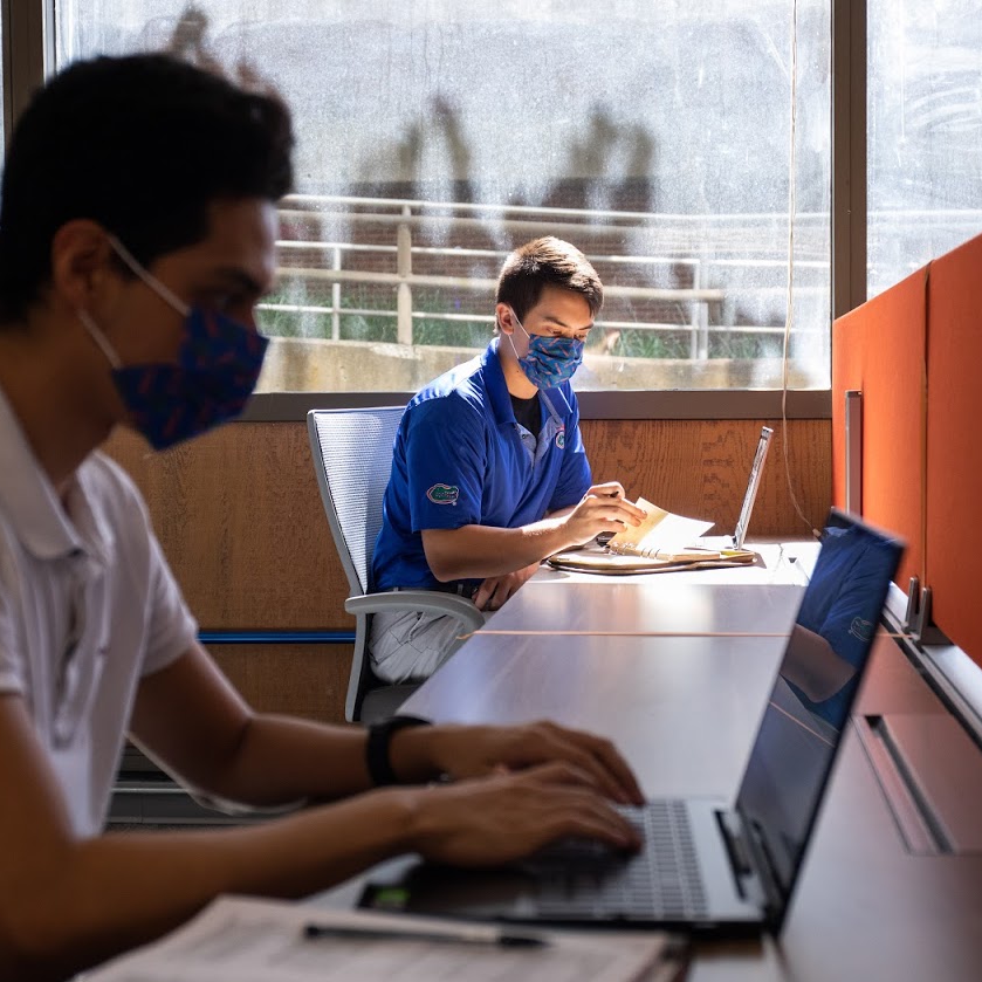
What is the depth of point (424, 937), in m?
0.75
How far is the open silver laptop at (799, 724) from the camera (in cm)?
93.1
